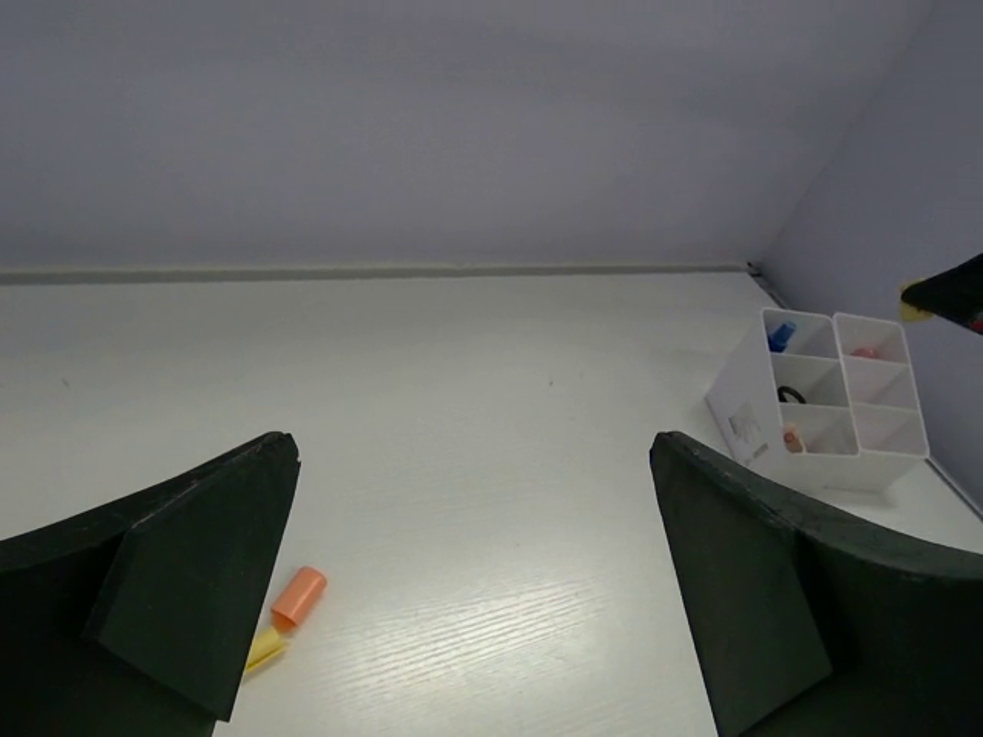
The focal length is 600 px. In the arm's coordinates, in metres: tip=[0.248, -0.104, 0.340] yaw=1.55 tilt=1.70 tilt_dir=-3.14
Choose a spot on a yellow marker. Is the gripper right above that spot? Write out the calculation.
Yellow marker: pixel (271, 644)
Going straight down, the gripper lands: below the image
Error right in the image ≈ -0.073 m
Error up in the image ≈ 0.072 m
Image right, in the arm's axes = (cos(yaw), sin(yaw)) = (cos(1.55), sin(1.55)) = (0.021, 1.000)
Image up, in the arm's axes = (-sin(yaw), cos(yaw)) = (-1.000, 0.021)
Move = error right * image right + error up * image up = -0.073 * (0.021, 1.000) + 0.072 * (-1.000, 0.021) = (-0.074, -0.071) m
New position = tip + move = (0.248, -0.104) + (-0.074, -0.071) = (0.174, -0.175) m
Length of the move = sqrt((-0.074)^2 + (-0.071)^2) = 0.103 m
Lined up (within 0.02 m)? 0.103 >= 0.02, so no
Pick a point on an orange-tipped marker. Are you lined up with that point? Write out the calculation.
Orange-tipped marker: pixel (292, 607)
Going straight down, the gripper lands: below the image
Error right in the image ≈ -0.064 m
Error up in the image ≈ 0.097 m
Image right, in the arm's axes = (cos(yaw), sin(yaw)) = (cos(1.55), sin(1.55)) = (0.021, 1.000)
Image up, in the arm's axes = (-sin(yaw), cos(yaw)) = (-1.000, 0.021)
Move = error right * image right + error up * image up = -0.064 * (0.021, 1.000) + 0.097 * (-1.000, 0.021) = (-0.098, -0.062) m
New position = tip + move = (0.248, -0.104) + (-0.098, -0.062) = (0.150, -0.166) m
Length of the move = sqrt((-0.098)^2 + (-0.062)^2) = 0.116 m
Lined up (within 0.02 m)? 0.116 >= 0.02, so no
